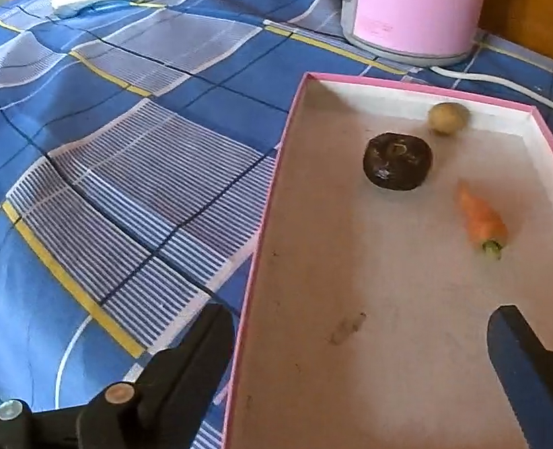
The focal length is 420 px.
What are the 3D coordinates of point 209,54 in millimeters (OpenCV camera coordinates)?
(-72, -165, 383)

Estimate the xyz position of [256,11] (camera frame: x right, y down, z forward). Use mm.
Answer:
(-34, -259, 462)

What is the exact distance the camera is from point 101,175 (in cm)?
26.6

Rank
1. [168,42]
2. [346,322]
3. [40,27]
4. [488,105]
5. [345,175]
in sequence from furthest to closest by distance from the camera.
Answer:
[40,27] → [168,42] → [488,105] → [345,175] → [346,322]

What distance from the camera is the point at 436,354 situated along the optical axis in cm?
17.7

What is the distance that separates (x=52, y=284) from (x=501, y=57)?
47.5 centimetres

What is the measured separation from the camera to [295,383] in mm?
172

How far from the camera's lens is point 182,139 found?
0.295 meters

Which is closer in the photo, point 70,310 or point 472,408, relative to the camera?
point 472,408

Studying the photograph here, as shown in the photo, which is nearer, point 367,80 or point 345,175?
point 345,175

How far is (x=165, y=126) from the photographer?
0.307 meters

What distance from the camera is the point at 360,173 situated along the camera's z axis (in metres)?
0.259

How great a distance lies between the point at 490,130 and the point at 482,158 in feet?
0.132

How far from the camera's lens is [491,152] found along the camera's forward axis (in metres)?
0.274

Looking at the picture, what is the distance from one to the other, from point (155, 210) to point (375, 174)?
5.28 inches

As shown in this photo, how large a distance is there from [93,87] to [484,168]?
13.73 inches

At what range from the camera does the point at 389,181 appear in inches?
9.38

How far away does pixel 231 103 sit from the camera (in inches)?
12.80

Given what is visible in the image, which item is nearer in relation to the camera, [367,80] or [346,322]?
[346,322]

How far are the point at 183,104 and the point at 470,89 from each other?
0.844ft

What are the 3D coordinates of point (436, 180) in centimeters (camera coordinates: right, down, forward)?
(10.4, -2.8, 25.4)

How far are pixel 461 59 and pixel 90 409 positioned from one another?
42.0 cm

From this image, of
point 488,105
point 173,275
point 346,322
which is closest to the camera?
point 346,322
